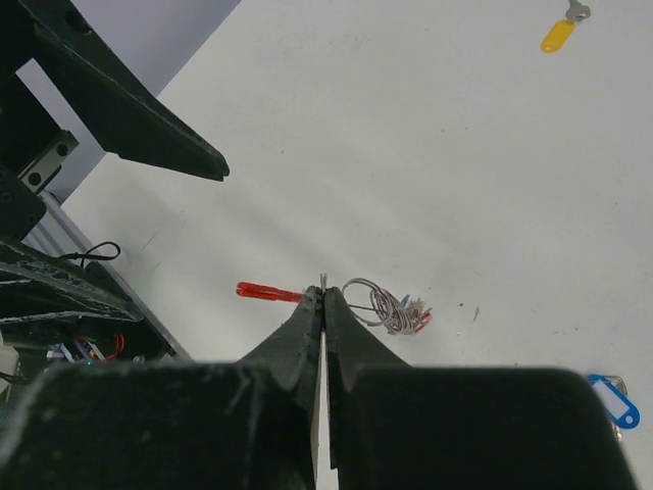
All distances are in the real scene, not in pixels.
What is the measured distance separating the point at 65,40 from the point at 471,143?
1.331 feet

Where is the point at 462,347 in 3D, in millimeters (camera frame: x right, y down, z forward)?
(130, 96, 381)

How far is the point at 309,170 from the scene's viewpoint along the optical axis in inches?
20.21

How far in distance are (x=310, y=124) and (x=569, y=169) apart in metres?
0.318

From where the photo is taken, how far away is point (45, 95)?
59.7cm

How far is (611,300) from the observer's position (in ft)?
1.167

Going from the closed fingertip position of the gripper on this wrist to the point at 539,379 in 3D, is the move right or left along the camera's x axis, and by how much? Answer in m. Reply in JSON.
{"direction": "right", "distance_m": 0.019}

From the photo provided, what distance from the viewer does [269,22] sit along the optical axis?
64.7 cm

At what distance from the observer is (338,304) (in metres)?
0.122

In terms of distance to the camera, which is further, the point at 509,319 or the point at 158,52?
the point at 158,52

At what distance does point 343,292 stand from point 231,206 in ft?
0.666

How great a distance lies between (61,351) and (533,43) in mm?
732

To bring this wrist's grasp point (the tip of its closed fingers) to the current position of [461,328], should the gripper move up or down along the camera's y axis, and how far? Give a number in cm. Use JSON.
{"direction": "down", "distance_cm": 6.1}

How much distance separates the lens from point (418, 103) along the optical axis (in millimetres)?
498

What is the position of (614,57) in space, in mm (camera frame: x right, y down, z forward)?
(320, -212, 439)

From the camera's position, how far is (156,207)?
0.578 metres

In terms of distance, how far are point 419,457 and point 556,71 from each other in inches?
21.38

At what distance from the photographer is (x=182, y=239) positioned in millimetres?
541

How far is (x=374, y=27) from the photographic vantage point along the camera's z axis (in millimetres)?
570

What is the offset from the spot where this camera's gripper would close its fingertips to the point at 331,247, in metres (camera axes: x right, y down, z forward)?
(0.005, -0.018, 0.315)

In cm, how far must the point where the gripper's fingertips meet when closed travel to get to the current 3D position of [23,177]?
15.6

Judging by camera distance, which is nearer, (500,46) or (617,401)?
(617,401)

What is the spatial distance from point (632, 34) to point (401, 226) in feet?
1.104

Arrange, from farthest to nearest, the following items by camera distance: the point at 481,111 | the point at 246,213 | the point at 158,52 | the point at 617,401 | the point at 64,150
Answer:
1. the point at 158,52
2. the point at 246,213
3. the point at 481,111
4. the point at 617,401
5. the point at 64,150

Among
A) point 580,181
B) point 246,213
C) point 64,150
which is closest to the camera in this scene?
point 64,150

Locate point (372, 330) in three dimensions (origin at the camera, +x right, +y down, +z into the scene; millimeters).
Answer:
(47, 86, 415)
